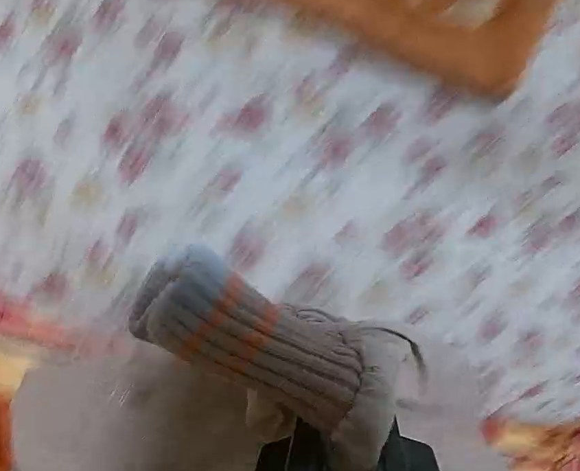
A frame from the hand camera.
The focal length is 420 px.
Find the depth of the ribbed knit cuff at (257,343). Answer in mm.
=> It's about 98 mm away.
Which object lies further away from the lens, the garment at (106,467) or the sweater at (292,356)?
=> The garment is more distant.
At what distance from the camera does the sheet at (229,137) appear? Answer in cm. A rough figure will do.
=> Estimated at 34 cm.
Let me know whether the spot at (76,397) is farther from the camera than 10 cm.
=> yes
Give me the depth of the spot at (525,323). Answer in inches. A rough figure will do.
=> The spot at (525,323) sits about 16 in away.
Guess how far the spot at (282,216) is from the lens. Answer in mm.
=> About 352 mm from the camera.
